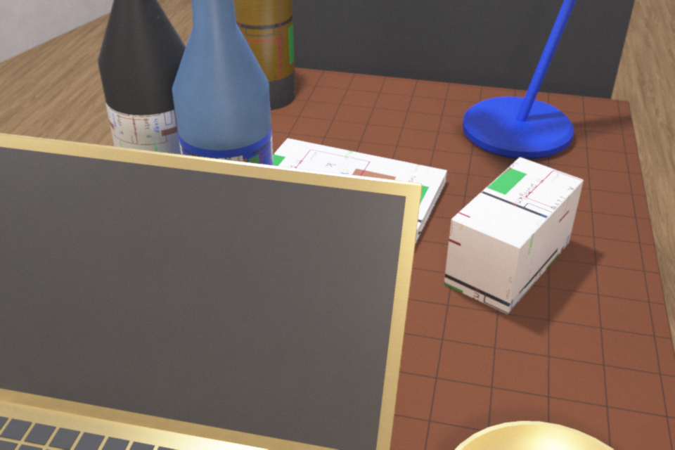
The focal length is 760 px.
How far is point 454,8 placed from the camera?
1166mm

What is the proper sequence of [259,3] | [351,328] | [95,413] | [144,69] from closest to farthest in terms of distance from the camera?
[351,328] < [95,413] < [144,69] < [259,3]

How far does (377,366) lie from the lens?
1.670ft

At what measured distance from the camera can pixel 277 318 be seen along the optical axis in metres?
0.518

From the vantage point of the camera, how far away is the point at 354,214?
0.500 metres

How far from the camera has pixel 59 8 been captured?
3140 mm

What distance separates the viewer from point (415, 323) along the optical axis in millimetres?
650

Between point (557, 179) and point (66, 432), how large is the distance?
1.526ft

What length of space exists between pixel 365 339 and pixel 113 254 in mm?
187

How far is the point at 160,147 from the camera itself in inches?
25.81

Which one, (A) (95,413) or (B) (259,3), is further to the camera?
(B) (259,3)

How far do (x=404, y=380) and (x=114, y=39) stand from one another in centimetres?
35.9

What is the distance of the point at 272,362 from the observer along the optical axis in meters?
0.522

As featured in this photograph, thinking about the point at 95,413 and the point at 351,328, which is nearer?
the point at 351,328

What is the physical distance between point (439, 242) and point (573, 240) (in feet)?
0.434

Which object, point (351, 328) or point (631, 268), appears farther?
point (631, 268)

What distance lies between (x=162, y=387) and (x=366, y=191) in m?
0.204

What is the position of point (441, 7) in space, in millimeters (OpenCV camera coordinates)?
(161, -336, 1169)

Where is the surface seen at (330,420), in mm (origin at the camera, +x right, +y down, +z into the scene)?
(-5, 134, 520)

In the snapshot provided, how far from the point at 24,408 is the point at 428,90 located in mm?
648

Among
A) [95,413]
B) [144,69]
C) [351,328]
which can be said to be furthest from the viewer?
[144,69]

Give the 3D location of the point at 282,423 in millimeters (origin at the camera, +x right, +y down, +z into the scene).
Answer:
(-38, 138, 527)

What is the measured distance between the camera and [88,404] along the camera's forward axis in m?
0.553
